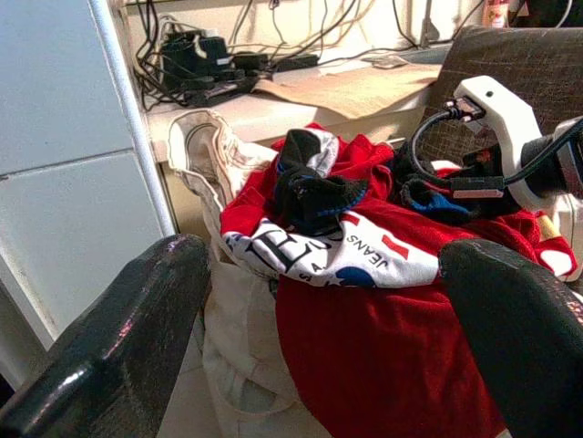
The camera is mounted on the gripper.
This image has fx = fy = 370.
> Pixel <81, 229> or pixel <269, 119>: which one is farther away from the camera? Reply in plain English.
The more distant is pixel <269, 119>.
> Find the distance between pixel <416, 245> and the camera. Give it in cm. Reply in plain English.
That's 26.0cm.
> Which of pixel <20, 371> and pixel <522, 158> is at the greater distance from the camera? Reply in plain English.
The farther one is pixel <20, 371>.
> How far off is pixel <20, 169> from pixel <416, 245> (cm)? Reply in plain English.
I get 30.8cm.
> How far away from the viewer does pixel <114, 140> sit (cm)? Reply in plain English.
Its depth is about 31.0cm.
